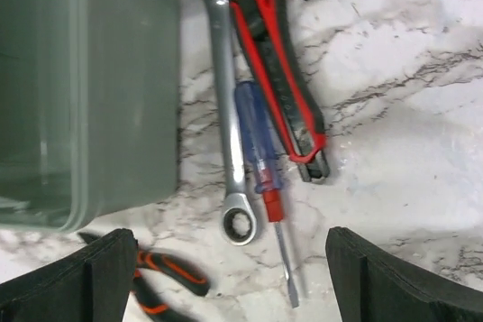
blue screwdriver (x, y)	(x=255, y=143)
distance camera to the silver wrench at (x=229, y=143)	27.2 cm
